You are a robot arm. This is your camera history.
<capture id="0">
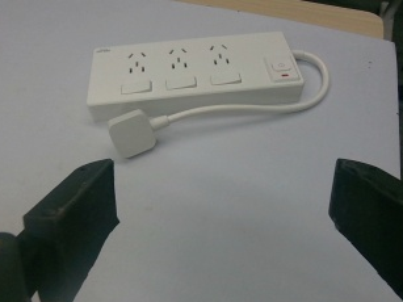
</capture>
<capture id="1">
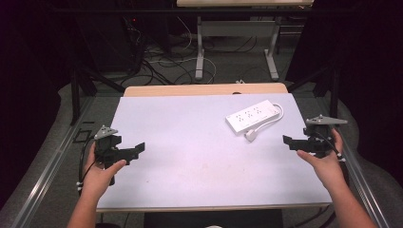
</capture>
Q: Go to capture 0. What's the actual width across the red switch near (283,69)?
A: My estimate is 30 mm.
